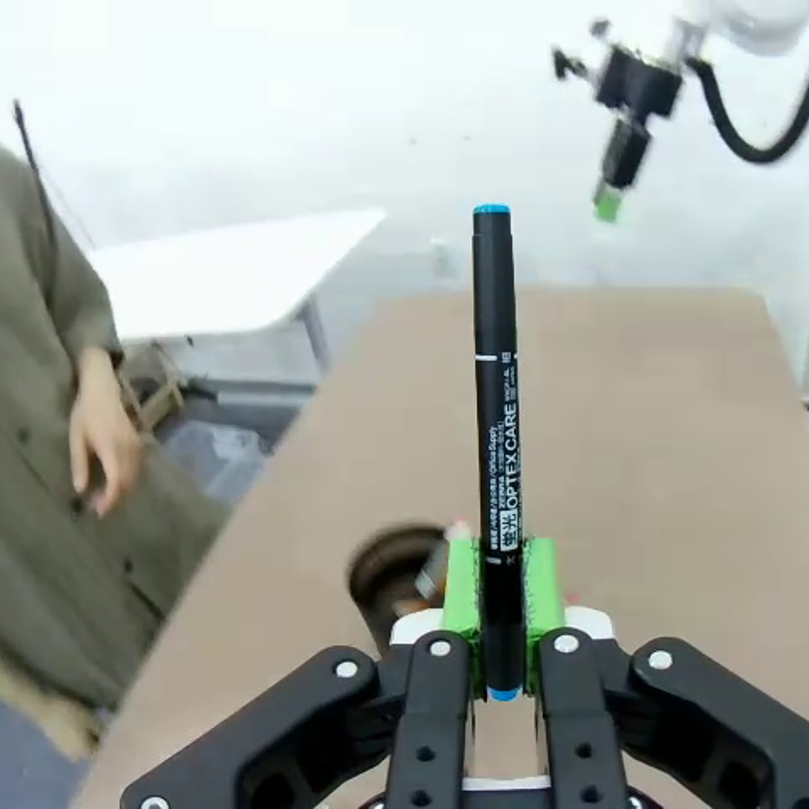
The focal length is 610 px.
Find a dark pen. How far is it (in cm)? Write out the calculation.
Pixel: (494, 457)
Edges: (494, 206), (505, 698)
Size in pixels = √((505 − 494)² + (698 − 206)²) = 492 px
True size ≈ 11.4 cm
Distance = focal length × true size ÷ size in pixels = 610 × 11.4 ÷ 492 = 14.1 cm
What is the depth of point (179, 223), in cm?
206.3
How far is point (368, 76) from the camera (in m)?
1.637
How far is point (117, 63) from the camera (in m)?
1.686
